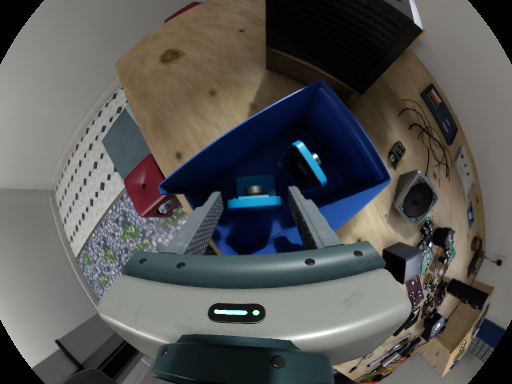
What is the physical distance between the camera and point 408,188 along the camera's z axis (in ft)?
0.75

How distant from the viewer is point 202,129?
300 mm

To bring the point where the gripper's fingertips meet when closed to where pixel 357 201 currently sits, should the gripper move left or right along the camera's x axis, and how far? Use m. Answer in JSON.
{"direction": "right", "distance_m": 0.124}

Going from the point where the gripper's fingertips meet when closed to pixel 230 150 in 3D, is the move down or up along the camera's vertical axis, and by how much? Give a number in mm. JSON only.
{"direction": "up", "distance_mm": 62}

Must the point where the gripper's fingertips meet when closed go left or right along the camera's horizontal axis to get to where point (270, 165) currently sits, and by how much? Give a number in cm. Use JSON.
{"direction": "right", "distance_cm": 2.6}

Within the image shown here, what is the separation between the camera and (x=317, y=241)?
98 mm

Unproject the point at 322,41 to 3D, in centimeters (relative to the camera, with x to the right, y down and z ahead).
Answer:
(9.5, -21.6, 16.7)

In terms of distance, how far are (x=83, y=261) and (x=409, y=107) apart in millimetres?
2559

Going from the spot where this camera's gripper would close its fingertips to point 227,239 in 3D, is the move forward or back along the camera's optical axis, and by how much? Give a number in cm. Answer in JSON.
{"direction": "forward", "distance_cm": 6.3}

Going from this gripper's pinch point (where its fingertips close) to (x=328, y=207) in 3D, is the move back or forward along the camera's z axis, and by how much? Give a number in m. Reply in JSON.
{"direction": "forward", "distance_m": 0.029}

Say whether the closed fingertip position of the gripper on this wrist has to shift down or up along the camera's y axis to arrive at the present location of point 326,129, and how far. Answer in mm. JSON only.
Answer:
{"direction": "up", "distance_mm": 103}

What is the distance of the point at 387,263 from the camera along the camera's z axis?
27.7cm

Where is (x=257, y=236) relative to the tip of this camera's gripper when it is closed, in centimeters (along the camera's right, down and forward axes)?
(0.4, 6.9, 8.1)

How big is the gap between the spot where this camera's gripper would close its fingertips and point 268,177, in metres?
0.09

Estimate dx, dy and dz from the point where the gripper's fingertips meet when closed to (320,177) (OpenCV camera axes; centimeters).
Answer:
(7.7, -2.5, -1.5)

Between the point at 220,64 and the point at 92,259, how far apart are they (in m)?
1.95

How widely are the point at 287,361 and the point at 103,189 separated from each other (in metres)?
1.65

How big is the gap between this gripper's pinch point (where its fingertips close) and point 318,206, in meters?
0.13

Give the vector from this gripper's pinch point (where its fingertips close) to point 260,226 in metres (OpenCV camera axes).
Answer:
(0.009, 0.051, 0.081)

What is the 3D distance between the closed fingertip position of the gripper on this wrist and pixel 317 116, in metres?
0.16
